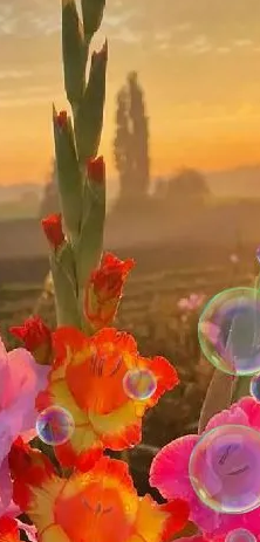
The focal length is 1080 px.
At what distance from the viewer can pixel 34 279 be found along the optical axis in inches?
109

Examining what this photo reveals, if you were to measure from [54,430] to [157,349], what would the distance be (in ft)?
6.65

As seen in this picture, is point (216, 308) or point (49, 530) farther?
point (216, 308)

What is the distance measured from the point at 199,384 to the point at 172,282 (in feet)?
5.12

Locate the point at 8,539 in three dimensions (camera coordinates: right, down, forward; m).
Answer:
(-0.06, 0.13, 0.50)

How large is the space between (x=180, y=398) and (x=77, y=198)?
1.50m

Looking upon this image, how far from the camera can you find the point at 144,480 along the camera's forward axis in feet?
5.38

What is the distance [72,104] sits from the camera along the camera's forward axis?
0.51m

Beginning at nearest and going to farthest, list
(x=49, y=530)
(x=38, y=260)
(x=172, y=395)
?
(x=49, y=530)
(x=172, y=395)
(x=38, y=260)

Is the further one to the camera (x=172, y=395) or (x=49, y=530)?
(x=172, y=395)

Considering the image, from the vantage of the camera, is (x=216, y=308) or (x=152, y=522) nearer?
(x=152, y=522)

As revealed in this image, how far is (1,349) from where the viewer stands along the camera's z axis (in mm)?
507

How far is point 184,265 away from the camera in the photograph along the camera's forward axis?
383cm

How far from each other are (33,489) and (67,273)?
102mm

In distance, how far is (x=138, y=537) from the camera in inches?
18.9

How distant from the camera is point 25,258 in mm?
3084

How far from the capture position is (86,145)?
1.67 feet

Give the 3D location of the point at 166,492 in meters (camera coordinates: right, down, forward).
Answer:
(0.02, 0.10, 0.49)

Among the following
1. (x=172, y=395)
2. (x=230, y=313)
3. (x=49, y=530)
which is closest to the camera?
(x=49, y=530)

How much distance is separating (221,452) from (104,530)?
2.5 inches

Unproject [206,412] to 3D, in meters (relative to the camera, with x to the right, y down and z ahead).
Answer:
(0.04, 0.07, 0.55)

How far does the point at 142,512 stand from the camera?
48 cm

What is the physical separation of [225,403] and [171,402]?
1.41 meters
